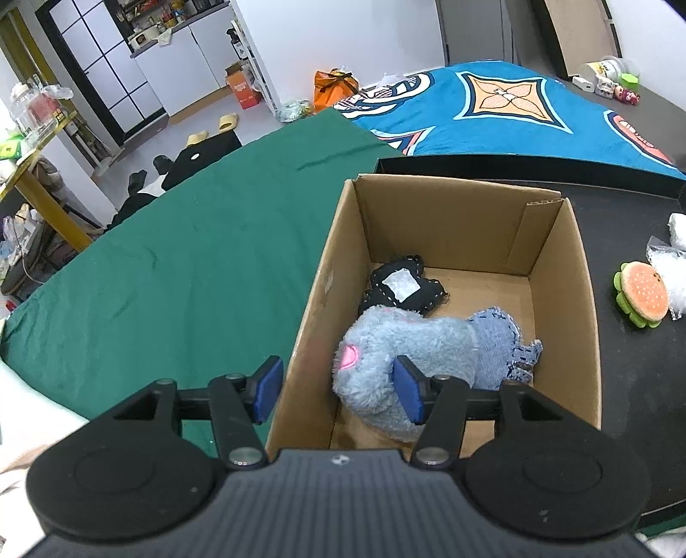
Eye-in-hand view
Which of the surface at 389,280 and the surface at 380,40 is the camera farther from? Reply in plain English.
Answer: Probably the surface at 380,40.
Which of the surface at 544,93 and the surface at 247,52 is the camera farther from? Reply in plain English.
Answer: Probably the surface at 247,52.
Which of the surface at 189,111 and the surface at 386,89 is the camera farther from? Reply in plain English.
Answer: Probably the surface at 189,111.
Now find how far the surface at 389,280 is from the surface at 399,292. Measure in cm. Reply in plain English.
Answer: Estimated: 1.3 centimeters.
Are the camera and the surface at 399,292 separated by more than 50 centimeters?
Answer: No
